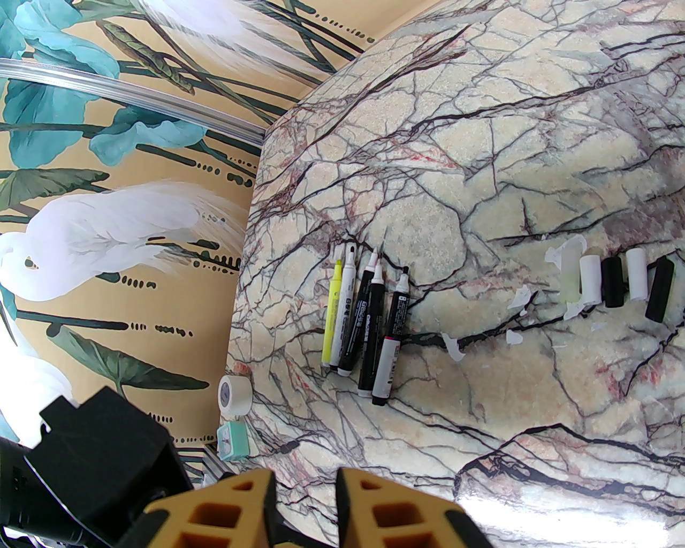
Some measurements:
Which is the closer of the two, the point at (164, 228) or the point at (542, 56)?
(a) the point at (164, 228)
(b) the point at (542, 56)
(b) the point at (542, 56)

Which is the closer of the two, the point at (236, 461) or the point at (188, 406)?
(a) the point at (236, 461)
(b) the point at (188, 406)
(a) the point at (236, 461)

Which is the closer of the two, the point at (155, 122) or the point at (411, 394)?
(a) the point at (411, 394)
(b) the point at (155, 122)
(a) the point at (411, 394)

